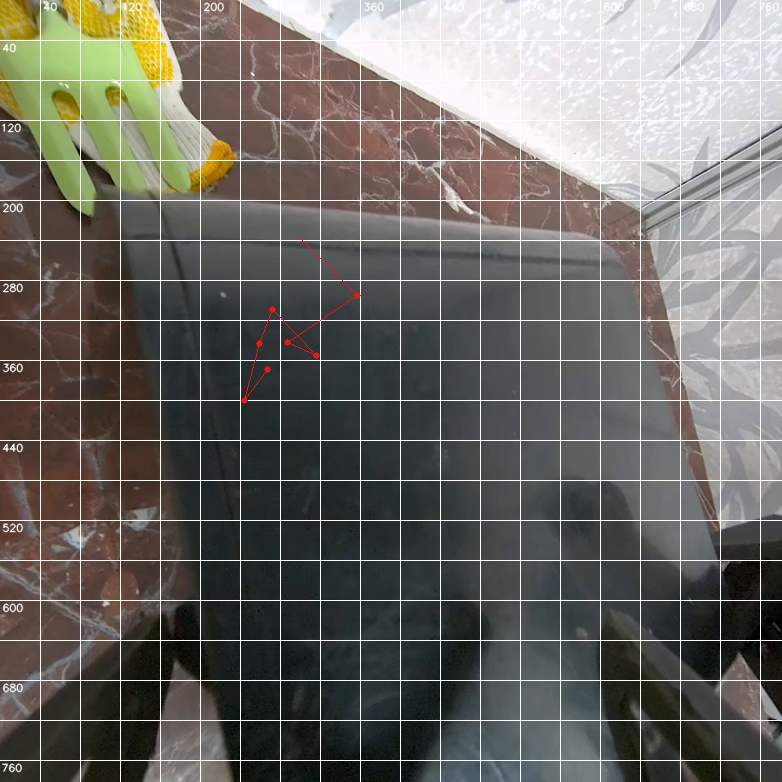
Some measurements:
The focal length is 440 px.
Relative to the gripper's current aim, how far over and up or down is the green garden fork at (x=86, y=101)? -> The lateral and vertical move bringing the gripper in line with the green garden fork at (x=86, y=101) is 165 mm left and 112 mm up.
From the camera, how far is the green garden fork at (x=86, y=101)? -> The camera sees the green garden fork at (x=86, y=101) at a depth of 244 mm.
